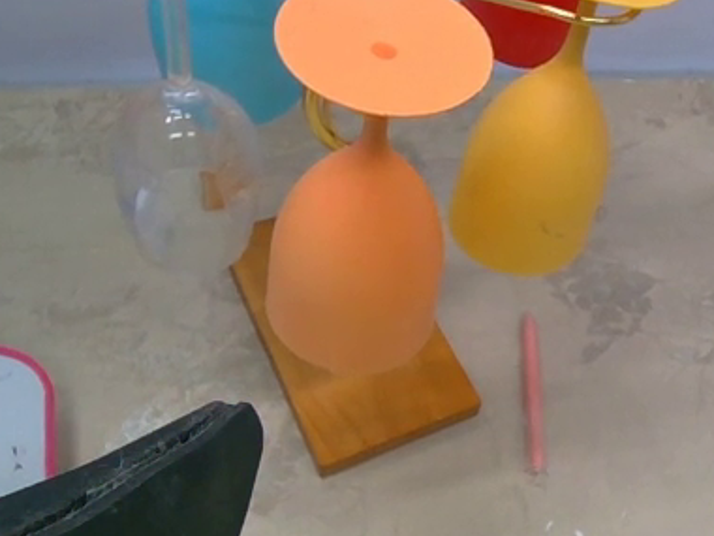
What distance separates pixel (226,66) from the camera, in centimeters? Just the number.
47.6

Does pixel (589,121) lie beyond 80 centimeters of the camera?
no

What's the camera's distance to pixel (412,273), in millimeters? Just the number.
358

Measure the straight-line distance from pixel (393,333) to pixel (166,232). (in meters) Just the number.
0.126

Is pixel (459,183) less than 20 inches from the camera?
yes

